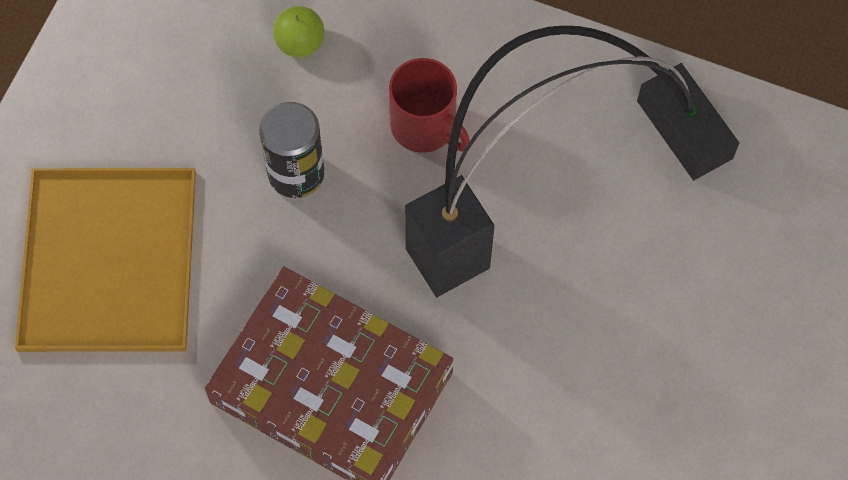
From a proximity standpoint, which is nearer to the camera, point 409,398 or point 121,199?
point 409,398

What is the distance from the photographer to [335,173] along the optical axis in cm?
198.0

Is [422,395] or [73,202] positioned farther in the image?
[73,202]

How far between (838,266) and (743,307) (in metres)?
0.122

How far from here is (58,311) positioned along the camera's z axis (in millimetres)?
1910

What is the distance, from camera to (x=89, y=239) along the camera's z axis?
76.51 inches

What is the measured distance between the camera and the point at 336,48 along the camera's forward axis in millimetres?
2043

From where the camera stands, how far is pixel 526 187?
1974 mm

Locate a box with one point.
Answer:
[329, 379]

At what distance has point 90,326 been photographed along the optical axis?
190.3cm

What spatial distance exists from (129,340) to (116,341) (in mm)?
14

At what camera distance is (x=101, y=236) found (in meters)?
1.945

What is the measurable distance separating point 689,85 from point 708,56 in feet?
3.073

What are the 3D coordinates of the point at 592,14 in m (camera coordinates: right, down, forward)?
(0.287, -0.385, 2.913)

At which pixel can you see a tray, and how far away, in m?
[107, 260], 1.934 m

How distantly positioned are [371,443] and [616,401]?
0.280m

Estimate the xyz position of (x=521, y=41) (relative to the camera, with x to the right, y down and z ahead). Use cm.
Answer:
(10.1, -20.5, 176.3)

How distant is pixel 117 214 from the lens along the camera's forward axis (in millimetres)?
1955
